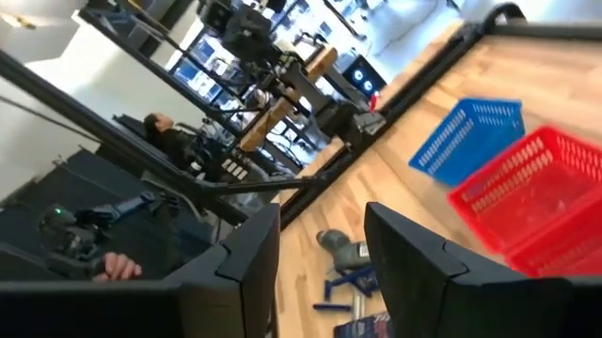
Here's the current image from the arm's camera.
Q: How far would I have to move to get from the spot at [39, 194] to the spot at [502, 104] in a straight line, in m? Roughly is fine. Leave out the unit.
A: 3.11
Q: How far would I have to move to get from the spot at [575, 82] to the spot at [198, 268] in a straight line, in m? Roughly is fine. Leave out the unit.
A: 0.60
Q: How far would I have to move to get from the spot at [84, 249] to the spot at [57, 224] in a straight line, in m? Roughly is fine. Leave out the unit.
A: 0.08
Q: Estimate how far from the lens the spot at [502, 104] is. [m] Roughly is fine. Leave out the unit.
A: 0.45
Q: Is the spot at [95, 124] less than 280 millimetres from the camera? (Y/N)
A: N
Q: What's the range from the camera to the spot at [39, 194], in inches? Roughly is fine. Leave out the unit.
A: 96
